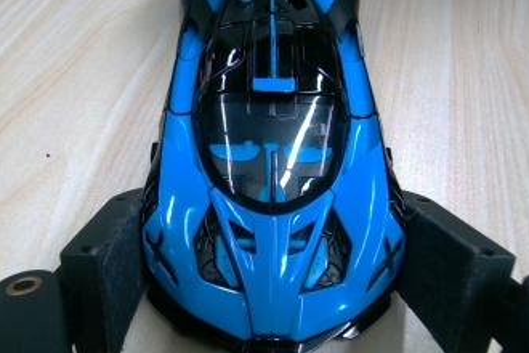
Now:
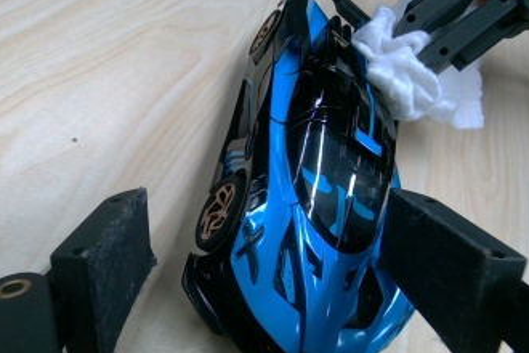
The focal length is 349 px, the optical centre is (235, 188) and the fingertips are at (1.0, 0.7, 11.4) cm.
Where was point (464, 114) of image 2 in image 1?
out of view
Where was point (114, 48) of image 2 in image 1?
[74, 54]
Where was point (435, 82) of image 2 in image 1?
out of view
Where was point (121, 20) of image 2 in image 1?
[76, 24]
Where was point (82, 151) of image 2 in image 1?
[57, 164]
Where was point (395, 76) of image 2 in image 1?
out of view
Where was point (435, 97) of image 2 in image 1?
out of view
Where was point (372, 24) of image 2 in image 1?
out of view
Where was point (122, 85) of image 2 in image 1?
[85, 88]
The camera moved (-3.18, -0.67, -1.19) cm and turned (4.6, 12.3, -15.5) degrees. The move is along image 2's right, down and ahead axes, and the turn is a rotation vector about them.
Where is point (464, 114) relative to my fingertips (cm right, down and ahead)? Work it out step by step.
In image 1: out of view, so can't triangulate
Estimated depth ~ 14.5 cm
Right of the camera = (x - centre x) * depth / focal length = (464 - 235) * 14.5 / 349 = 9.5 cm
Down from the camera = (y - centre y) * depth / focal length = (114 - 188) * 14.5 / 349 = -3.1 cm
Offset = (right, down, depth) - fingertips = (9.5, -3.1, 14.5) - (1.0, 0.7, 11.4) = (8.5, -3.8, 3.1) cm
Between the fingers? no
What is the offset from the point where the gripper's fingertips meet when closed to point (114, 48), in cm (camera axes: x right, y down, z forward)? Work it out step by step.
In image 1: (74, 54)
Lens distortion: small
Without the rotation = (74, 54) rotated by (-4.6, -12.3, 15.5) degrees = (25, 20)
Shift in x = 25 - 114 = -89 px
Pixels from centre = 25 - 235 = -210 px
Depth = (focal length * move right - pixels from centre * move ahead) / shift = (349 * (-3.18) - (-210) * (-1.19)) / (-89) = (-1109.82 - 249.9) / (-89) = -1359.72 / (-89) = 15.3 cm
Right of the camera = (x - centre x) * depth / focal length = (114 - 235) * 15.3 / 349 = -5.3 cm
Down from the camera = (y - centre y) * depth / focal length = (48 - 188) * 15.3 / 349 = -6.1 cm
Offset = (right, down, depth) - fingertips = (-5.3, -6.1, 15.3) - (1.0, 0.7, 11.4) = (-6.3, -6.8, 3.9) cm
Between the fingers? no
